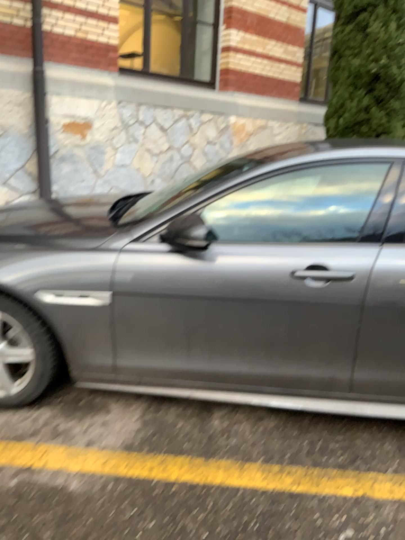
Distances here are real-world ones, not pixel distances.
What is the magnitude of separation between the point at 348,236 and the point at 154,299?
2.97 ft

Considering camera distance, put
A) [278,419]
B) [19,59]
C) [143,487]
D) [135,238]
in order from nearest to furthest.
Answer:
[143,487]
[135,238]
[278,419]
[19,59]

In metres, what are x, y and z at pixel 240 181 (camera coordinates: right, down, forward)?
(0.18, -0.38, 2.09)

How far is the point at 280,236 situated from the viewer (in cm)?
200

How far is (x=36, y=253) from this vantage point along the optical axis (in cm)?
215

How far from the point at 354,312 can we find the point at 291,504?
0.82 metres

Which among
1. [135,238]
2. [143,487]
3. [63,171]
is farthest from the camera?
[63,171]

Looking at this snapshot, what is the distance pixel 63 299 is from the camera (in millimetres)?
2076

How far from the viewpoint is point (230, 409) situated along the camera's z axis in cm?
240

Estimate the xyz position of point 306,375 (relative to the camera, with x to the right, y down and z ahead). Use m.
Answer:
(0.48, 0.51, 2.08)

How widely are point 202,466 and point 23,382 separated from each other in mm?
961

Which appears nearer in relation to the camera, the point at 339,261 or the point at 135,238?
the point at 339,261

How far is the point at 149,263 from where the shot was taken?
2.04m

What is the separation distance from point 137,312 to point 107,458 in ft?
2.14

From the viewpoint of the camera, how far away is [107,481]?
1.88 metres

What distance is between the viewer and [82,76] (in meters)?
4.82

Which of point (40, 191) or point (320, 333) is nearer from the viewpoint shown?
point (320, 333)

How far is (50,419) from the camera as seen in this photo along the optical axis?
225 centimetres

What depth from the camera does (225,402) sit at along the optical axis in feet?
7.77

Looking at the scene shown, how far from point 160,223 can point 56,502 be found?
1.19 metres

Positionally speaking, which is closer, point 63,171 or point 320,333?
point 320,333

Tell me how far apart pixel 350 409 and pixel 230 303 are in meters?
0.76

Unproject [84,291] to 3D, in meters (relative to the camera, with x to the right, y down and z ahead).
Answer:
(-0.54, 0.12, 2.07)
